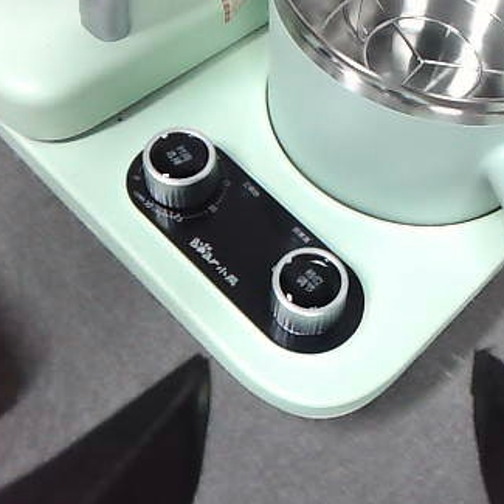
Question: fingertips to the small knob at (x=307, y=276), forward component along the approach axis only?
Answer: 16.4 centimeters

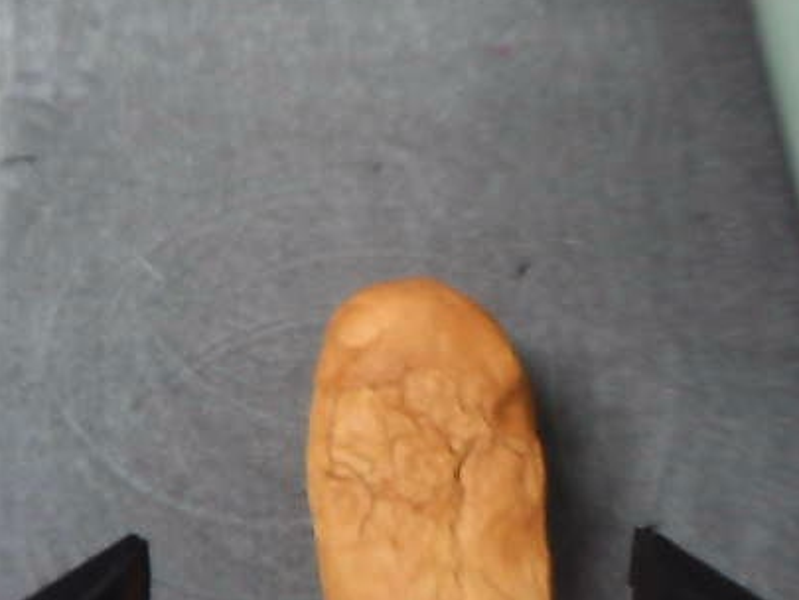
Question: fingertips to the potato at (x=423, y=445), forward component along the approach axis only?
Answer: 5.8 centimeters

